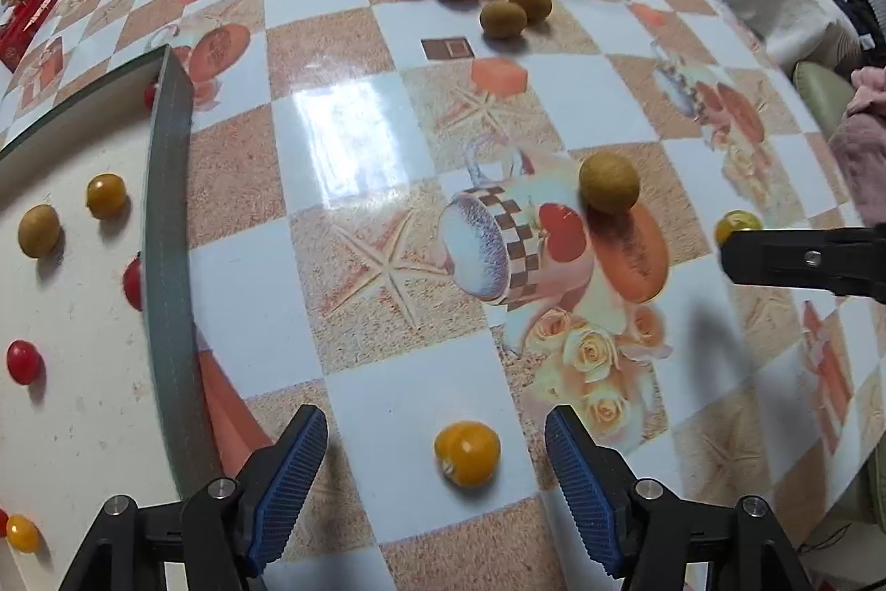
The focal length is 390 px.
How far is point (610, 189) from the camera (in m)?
0.138
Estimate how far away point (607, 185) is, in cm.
13.8
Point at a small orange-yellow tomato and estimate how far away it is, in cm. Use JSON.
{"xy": [466, 453], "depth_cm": 11.9}
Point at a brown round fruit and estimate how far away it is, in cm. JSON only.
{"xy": [608, 182], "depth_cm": 13.7}
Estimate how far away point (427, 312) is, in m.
0.141
